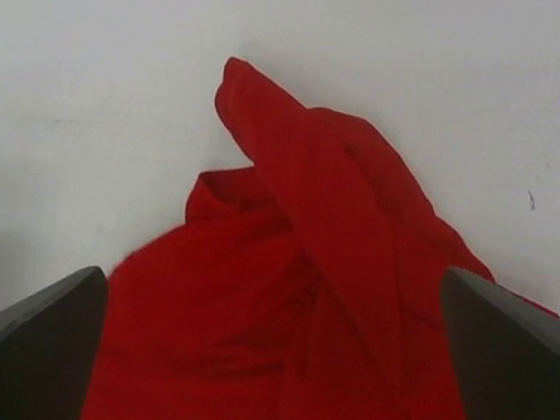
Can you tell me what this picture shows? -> A crumpled red cloth lies on a whitish surface, with dark gripper fingers visible at the lower left and right edges.
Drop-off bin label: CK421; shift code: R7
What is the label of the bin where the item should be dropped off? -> The drop-off bin label is CK421.
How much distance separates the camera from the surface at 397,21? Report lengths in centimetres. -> The surface at 397,21 has a depth from the camera of 42.8 cm.
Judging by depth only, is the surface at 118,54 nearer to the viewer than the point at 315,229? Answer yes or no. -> no
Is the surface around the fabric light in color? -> Yes, it's whitish
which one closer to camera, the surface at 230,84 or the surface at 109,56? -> Of the surface at 230,84 and the surface at 109,56, nearest the camera position is the surface at 230,84.
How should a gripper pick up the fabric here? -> Pinch a raised fold gently
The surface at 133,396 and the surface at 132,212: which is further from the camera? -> Of the surface at 133,396 and the surface at 132,212, the one sitting further away is the surface at 132,212.
